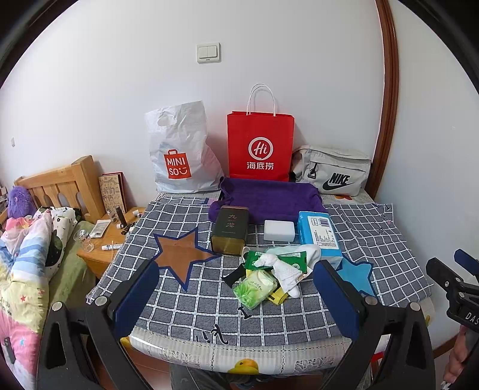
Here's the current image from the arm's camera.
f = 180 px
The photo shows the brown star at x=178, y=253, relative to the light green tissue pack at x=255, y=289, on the left.
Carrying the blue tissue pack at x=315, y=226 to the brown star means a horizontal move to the left in the frame.
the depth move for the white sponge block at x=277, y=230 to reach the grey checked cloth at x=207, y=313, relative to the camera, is closer
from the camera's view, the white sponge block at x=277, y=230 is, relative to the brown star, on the right.
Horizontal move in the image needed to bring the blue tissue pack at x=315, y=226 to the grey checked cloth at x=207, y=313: left.
